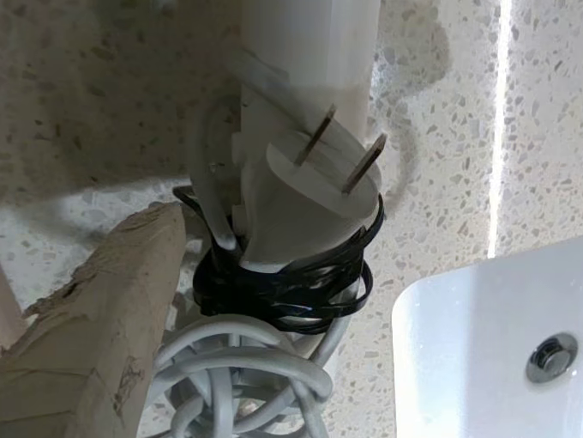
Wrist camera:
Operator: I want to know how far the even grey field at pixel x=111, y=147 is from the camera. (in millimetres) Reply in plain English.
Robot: The camera can't see the even grey field from here.
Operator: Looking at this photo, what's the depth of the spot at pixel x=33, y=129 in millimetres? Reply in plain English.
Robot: The spot at pixel x=33, y=129 sits 179 millimeters from the camera.
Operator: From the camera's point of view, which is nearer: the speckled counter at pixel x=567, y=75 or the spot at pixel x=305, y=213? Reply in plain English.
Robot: Between the speckled counter at pixel x=567, y=75 and the spot at pixel x=305, y=213, the one more in the foreground is the spot at pixel x=305, y=213.
